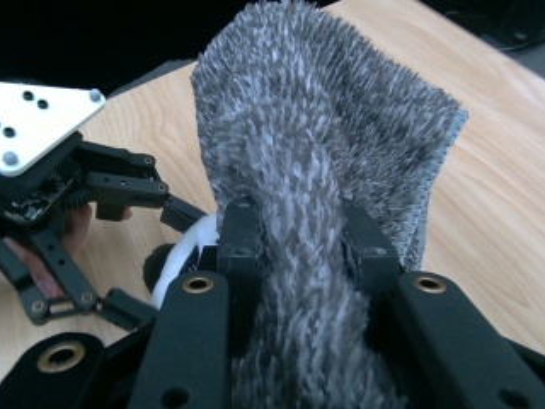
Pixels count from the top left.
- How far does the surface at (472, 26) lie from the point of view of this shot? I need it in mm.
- 1380 millimetres.
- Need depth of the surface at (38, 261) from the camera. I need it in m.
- It's roughly 0.195 metres from the lens.
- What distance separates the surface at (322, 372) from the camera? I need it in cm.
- Estimated at 6.5 centimetres.
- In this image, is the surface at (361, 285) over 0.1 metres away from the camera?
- no
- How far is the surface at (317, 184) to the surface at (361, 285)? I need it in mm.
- ~25 millimetres
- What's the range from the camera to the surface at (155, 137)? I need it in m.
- Depth: 0.385 metres.
